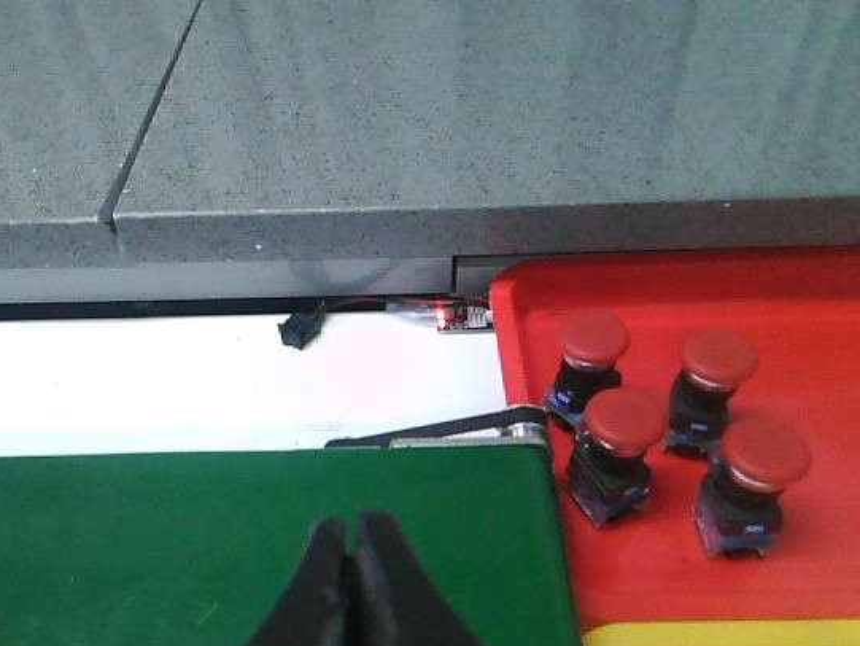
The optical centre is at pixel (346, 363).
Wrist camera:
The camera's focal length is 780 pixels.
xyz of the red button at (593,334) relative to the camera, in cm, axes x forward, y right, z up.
(42.1, 13.3, 1.5)
